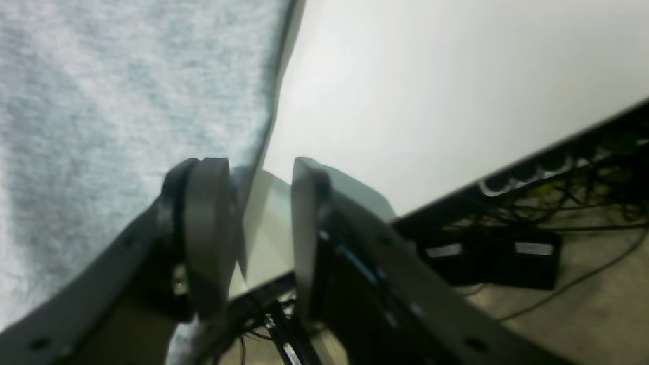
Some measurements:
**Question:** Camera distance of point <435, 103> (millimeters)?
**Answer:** approx. 105 millimeters

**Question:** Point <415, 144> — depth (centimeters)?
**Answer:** approx. 10.6 centimeters

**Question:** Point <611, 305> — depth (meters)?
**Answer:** approx. 0.703 meters

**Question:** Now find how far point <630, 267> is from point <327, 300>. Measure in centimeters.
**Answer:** approx. 79.6 centimeters

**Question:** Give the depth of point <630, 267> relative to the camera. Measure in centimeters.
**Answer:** approx. 69.3 centimeters

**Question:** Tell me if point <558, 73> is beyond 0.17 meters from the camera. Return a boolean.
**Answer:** false

